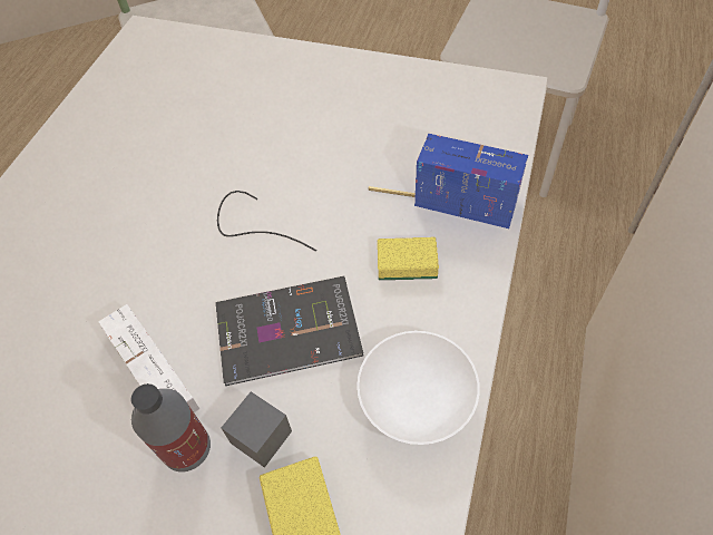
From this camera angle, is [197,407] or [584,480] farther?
[584,480]

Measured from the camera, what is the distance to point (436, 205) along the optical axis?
1014 millimetres

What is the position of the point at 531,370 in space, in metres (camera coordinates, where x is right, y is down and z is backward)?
(0.504, 0.295, -1.796)

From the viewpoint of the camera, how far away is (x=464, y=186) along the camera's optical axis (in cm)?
95.6

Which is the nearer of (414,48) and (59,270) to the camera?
(59,270)

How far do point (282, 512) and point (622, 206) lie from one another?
177.2 centimetres

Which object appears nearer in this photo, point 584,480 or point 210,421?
point 210,421

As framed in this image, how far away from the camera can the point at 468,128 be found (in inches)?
44.54

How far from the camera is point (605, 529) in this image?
120.2 cm

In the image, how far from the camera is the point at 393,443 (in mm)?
811

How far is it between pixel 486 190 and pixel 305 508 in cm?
51.7

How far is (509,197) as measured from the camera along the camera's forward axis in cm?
94.1

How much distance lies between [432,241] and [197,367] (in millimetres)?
389

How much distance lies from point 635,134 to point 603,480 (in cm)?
147.6

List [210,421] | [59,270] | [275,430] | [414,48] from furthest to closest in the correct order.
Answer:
[414,48], [59,270], [210,421], [275,430]

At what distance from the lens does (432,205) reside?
101.7 cm

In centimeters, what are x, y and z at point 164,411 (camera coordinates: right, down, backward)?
(-21.2, 16.0, -70.1)

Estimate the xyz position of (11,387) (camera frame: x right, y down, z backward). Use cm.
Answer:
(-47.8, 16.6, -88.3)

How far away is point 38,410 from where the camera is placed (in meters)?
0.861

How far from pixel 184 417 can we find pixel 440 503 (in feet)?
1.061

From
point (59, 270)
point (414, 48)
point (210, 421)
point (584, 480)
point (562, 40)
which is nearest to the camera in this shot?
point (210, 421)

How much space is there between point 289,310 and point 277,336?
44 millimetres

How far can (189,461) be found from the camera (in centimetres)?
78.4
